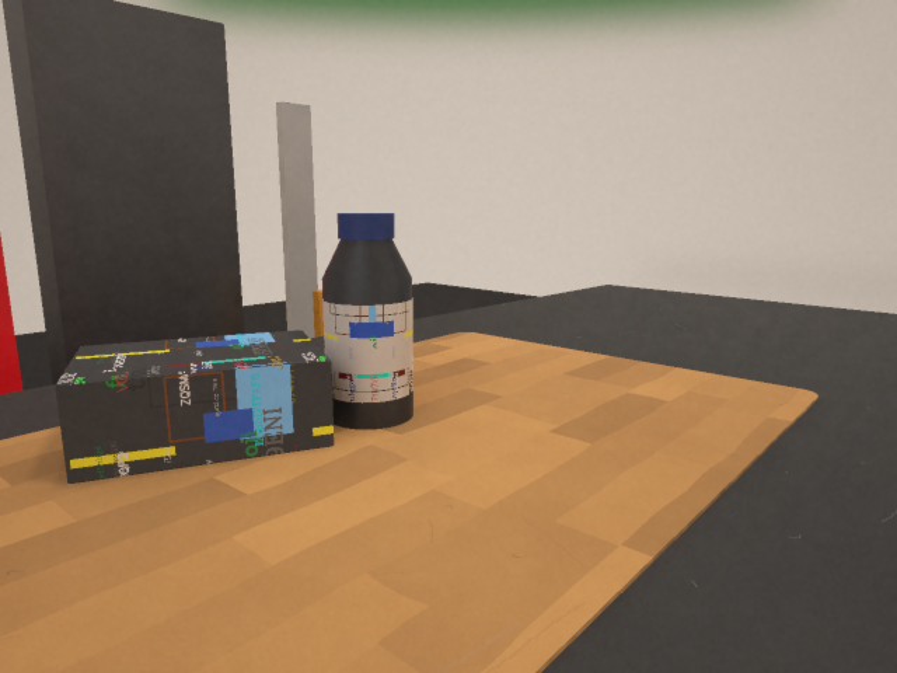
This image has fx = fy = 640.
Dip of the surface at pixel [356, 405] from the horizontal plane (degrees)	89°
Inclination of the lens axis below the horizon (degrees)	12°
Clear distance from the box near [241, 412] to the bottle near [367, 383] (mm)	5 mm
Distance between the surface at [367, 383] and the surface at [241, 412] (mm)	67 mm
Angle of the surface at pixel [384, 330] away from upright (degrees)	0°
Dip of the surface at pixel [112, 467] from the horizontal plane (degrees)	90°
